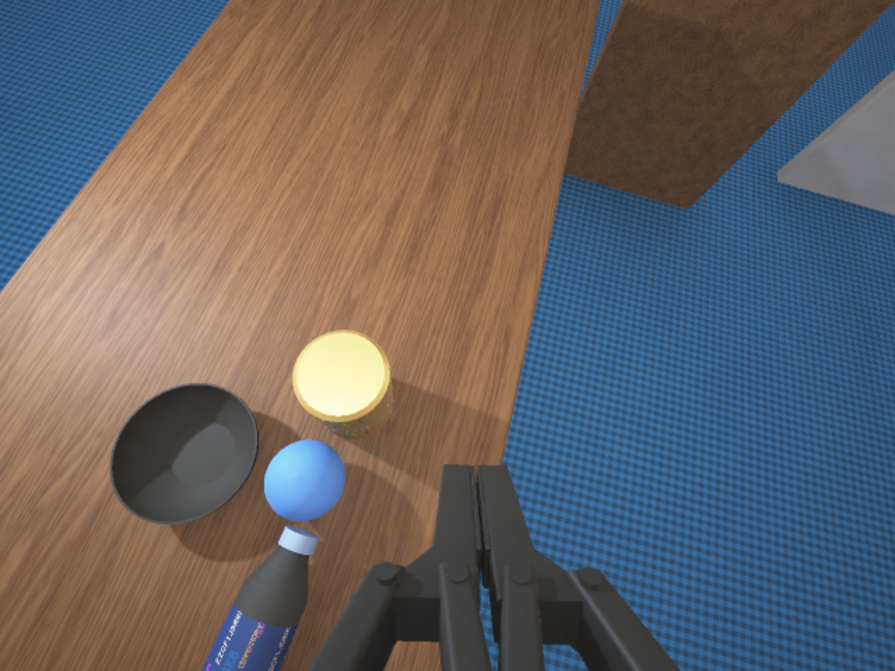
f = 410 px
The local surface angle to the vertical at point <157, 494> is 49°.
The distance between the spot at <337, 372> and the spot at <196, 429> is 183 millimetres.
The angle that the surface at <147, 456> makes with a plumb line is 50°.
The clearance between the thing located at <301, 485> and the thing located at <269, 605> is 6 millimetres.
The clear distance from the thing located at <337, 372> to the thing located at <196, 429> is 50 millimetres.
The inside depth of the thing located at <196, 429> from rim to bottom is 34 millimetres.
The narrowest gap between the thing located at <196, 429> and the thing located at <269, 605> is 50 millimetres.
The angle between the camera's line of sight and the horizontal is 68°.
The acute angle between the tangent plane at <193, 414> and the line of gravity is 56°.
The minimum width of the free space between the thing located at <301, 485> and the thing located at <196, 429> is 14 millimetres.
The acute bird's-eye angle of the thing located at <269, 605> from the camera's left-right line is 70°.
